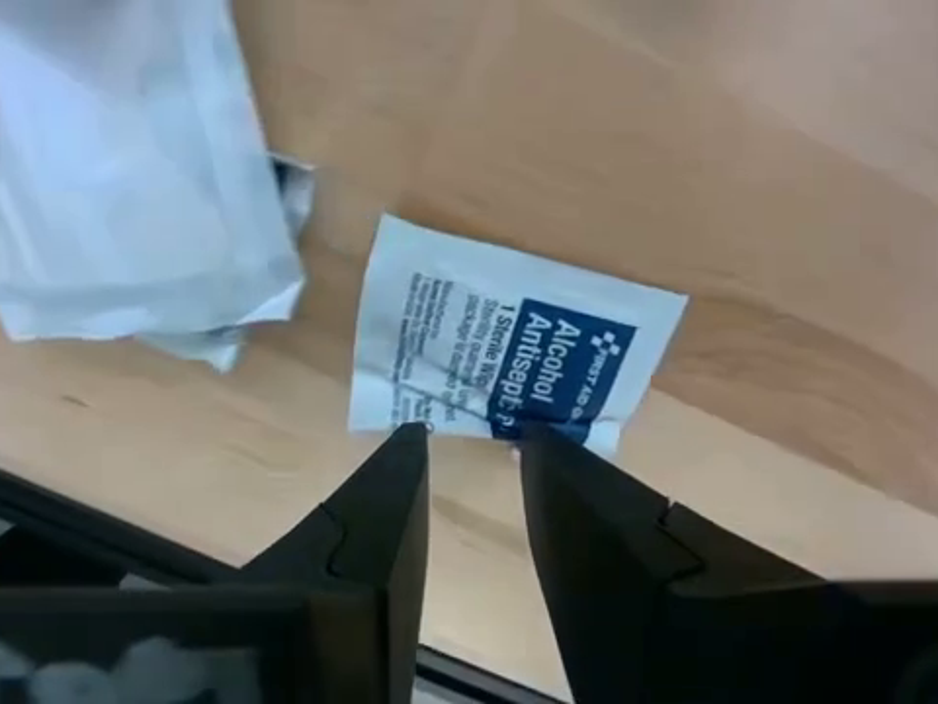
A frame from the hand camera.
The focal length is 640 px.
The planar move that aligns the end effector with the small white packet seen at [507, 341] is 2 mm to the right and 19 mm up.
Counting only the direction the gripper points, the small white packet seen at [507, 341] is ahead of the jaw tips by 5 mm.
